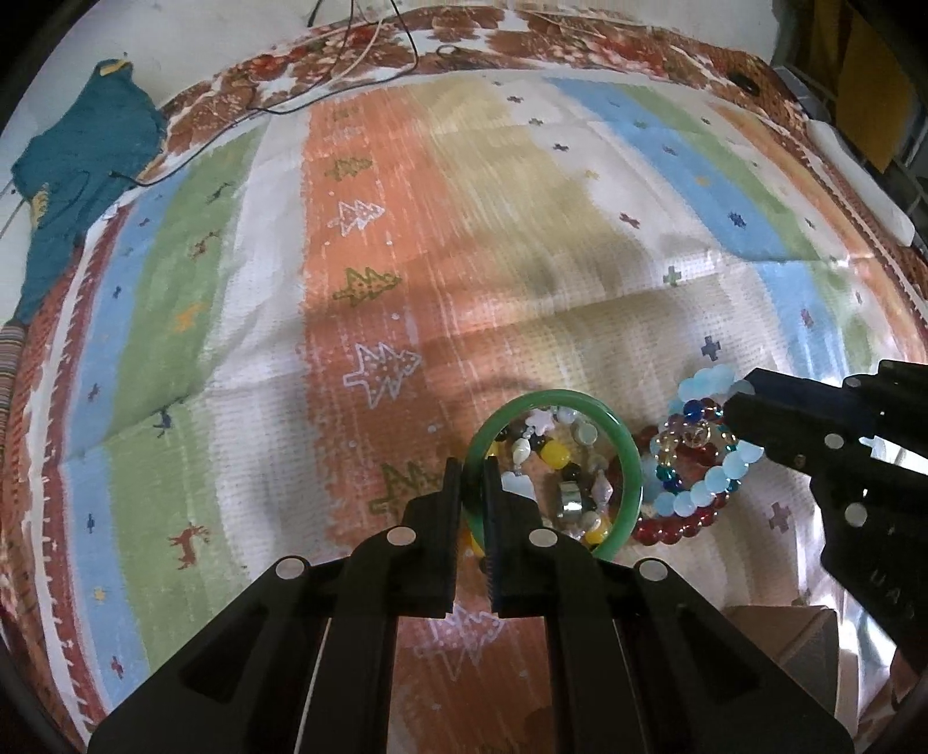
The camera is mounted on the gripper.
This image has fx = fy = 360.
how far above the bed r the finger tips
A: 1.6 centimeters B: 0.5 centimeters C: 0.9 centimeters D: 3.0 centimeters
D
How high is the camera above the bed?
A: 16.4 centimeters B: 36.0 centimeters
A
